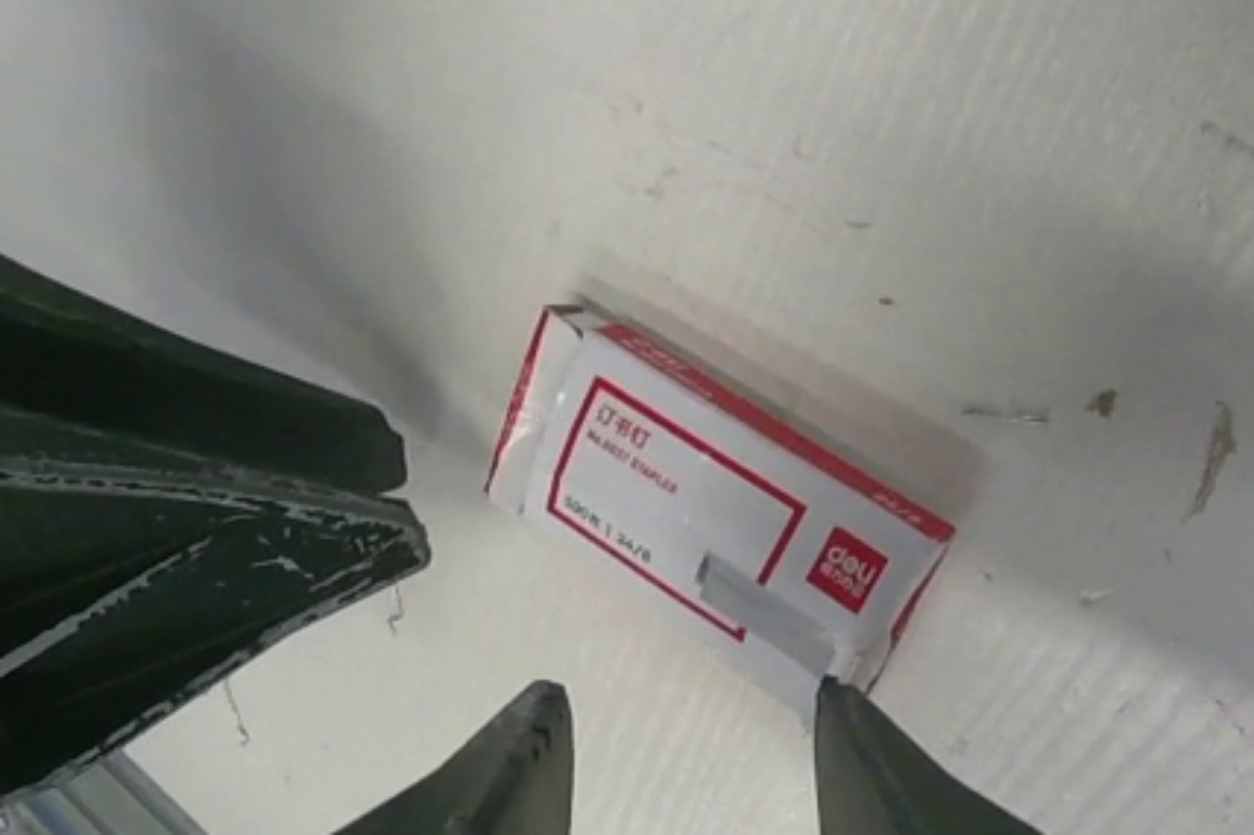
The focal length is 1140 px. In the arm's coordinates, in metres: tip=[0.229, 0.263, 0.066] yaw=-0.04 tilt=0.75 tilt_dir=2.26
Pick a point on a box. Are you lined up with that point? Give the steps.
Box: pixel (795, 561)
Spot straight below the gripper: (813, 621)
Gap right in the picture ≈ -0.004 m
Gap up in the picture ≈ 0.009 m
Picture right, in the arm's axes = (cos(yaw), sin(yaw)) = (cos(-0.04), sin(-0.04)) = (0.999, -0.040)
Picture up, in the arm's axes = (-sin(yaw), cos(yaw)) = (0.040, 0.999)
Move = gap right × picture right + gap up × picture up = -0.004 × (0.999, -0.040) + 0.009 × (0.040, 0.999) = (-0.004, 0.009) m
Target = tip + move = (0.229, 0.263) + (-0.004, 0.009) = (0.225, 0.272) m
Length of the move = √((-0.004)² + 0.009²) = 0.010 m
Lined up (within 0.02 m)? 0.010 < 0.02, so yes
